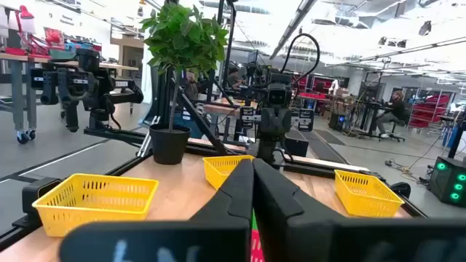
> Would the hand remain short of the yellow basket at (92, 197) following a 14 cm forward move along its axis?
yes
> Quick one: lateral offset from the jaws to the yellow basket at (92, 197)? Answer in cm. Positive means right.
-26.9
